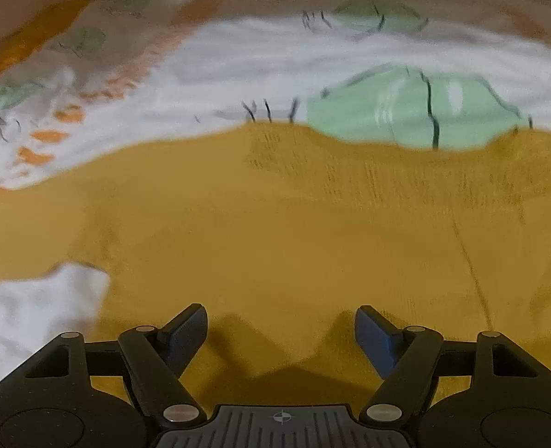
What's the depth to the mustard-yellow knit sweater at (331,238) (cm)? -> 18.5
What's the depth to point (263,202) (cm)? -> 21.4
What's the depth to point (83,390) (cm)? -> 6.2
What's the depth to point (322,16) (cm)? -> 61.7
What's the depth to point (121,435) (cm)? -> 5.0
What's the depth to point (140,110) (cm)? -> 35.4
